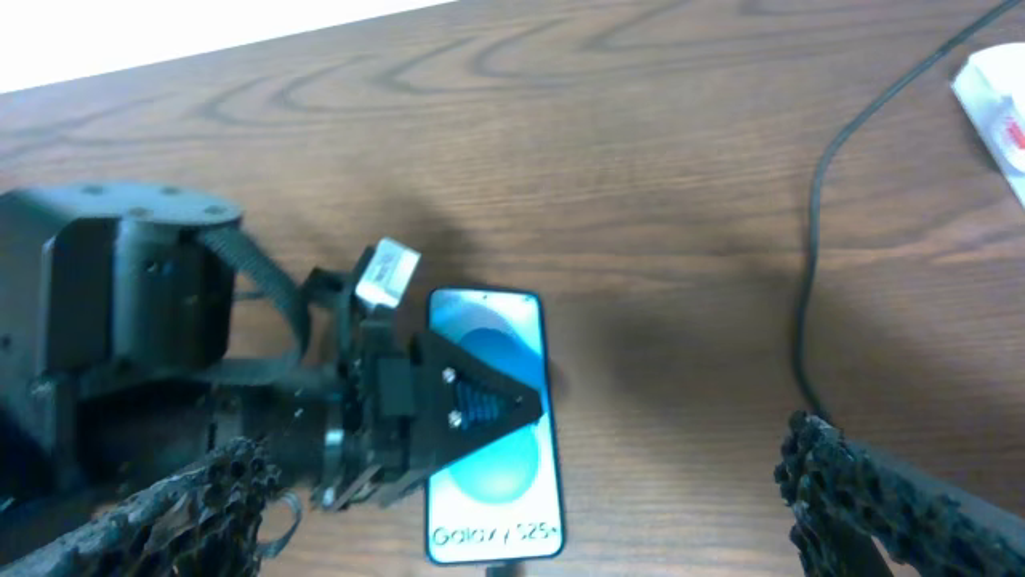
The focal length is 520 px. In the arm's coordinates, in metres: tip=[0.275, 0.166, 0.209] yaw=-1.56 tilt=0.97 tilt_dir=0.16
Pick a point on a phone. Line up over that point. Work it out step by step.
Phone: pixel (497, 491)
Going straight down, the gripper lands at: (595, 550)
Offset right in the image: about -0.048 m
Offset up in the image: about 0.028 m
Image right, in the arm's axes = (cos(yaw), sin(yaw)) = (cos(-1.56), sin(-1.56)) = (0.011, -1.000)
Image up, in the arm's axes = (-sin(yaw), cos(yaw)) = (1.000, 0.011)
Move = offset right * image right + offset up * image up = -0.048 * (0.011, -1.000) + 0.028 * (1.000, 0.011) = (0.027, 0.048) m
Target = tip + move = (0.275, 0.166) + (0.027, 0.048) = (0.302, 0.214) m
Length of the move = sqrt(0.027^2 + 0.048^2) = 0.055 m
Lined up to begin with (within 0.02 m)? 0.055 >= 0.02, so no
